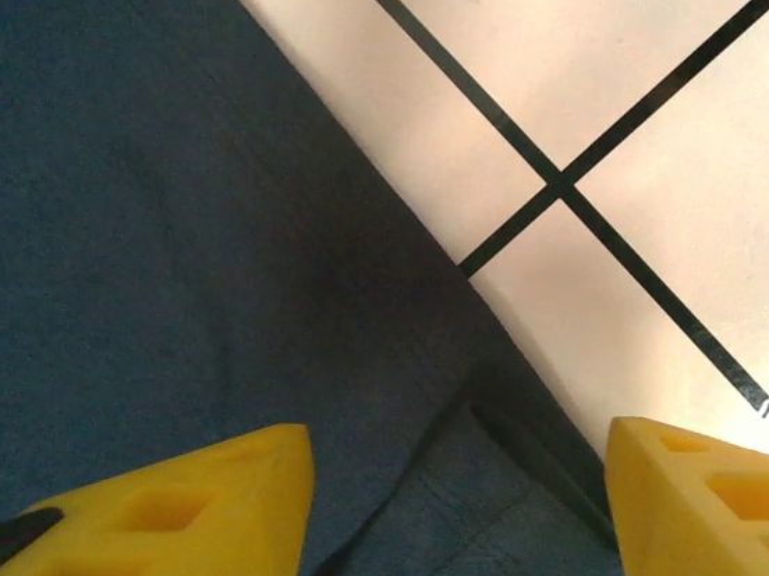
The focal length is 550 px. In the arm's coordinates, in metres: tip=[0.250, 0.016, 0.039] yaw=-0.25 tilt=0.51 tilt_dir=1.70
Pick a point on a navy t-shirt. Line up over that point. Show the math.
Navy t-shirt: at (169, 188)
Going straight down, the gripper lands at: (483, 405)
Offset right in the image ≈ -0.078 m
Offset up in the image ≈ 0.051 m
Image right, in the arm's axes = (cos(yaw), sin(yaw)) = (cos(-0.25), sin(-0.25)) = (0.969, -0.247)
Image up, in the arm's axes = (-sin(yaw), cos(yaw)) = (0.247, 0.969)
Move = offset right × image right + offset up × image up = -0.078 × (0.969, -0.247) + 0.051 × (0.247, 0.969) = (-0.063, 0.069) m
Target = tip + move = (0.250, 0.016) + (-0.063, 0.069) = (0.187, 0.085) m
Distance to move = √((-0.063)² + 0.069²) = 0.093 m
Lined up before the move (within 0.02 m)? 0.093 ≥ 0.02, so no
